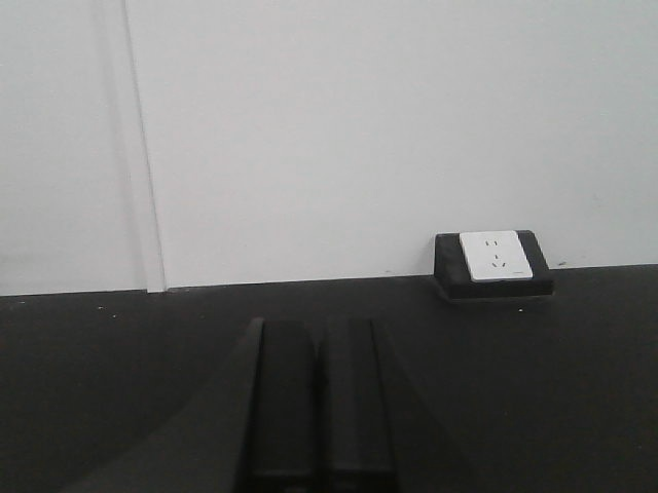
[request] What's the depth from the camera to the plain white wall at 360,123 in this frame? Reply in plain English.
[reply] That's 0.717 metres.
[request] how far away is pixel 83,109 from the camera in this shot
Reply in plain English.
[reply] Roughly 0.699 metres from the viewpoint.
